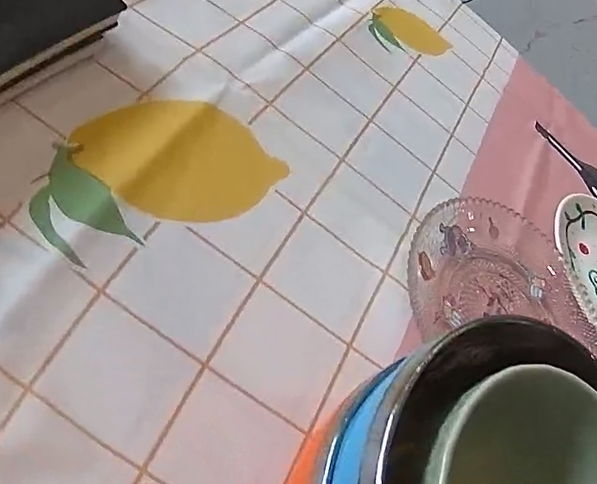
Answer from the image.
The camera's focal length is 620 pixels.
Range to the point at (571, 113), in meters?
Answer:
0.53 meters
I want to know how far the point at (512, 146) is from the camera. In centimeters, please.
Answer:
43 centimeters
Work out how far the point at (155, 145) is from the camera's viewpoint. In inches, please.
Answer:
11 inches
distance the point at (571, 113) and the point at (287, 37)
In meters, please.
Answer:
0.31 meters
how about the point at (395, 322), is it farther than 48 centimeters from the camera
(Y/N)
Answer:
N
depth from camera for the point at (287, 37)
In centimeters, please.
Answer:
37 centimeters
